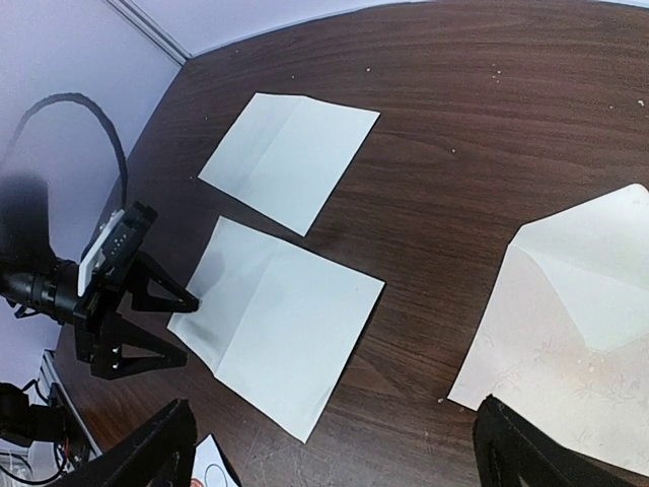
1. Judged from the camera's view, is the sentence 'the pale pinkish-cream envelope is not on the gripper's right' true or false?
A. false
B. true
A
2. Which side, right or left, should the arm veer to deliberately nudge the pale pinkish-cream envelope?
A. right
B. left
A
